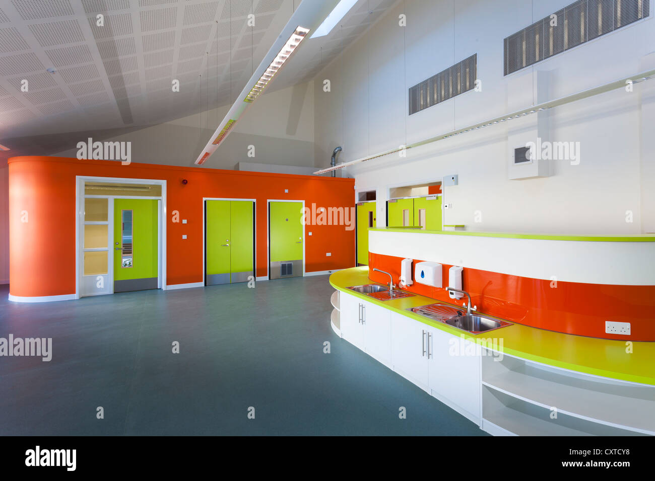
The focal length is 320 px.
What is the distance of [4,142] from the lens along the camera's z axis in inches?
275

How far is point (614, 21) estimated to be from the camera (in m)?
4.36

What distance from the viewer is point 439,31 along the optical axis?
717cm

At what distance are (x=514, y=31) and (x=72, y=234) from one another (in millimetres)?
9412

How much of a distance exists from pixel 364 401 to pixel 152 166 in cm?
702

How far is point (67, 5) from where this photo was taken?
3.33m

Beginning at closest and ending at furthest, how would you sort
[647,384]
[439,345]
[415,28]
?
[647,384] → [439,345] → [415,28]

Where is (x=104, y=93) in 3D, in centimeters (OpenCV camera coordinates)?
(-401, -264, 571)

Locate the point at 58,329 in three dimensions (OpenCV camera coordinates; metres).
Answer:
(-4.05, 1.34, 4.78)

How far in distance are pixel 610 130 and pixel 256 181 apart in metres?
7.30

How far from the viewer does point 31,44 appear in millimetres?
3715

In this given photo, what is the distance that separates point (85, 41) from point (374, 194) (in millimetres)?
7359

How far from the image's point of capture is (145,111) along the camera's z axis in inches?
303

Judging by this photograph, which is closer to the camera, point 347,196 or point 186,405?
point 186,405

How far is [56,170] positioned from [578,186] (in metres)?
9.45

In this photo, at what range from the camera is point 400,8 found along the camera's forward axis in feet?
27.3

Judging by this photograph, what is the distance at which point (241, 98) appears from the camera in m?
4.52

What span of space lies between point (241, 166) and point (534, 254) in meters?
8.96

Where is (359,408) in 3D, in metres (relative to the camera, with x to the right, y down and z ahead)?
(0.28, 1.44, 2.71)

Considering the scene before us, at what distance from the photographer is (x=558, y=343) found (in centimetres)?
226

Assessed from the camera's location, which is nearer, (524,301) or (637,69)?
(524,301)
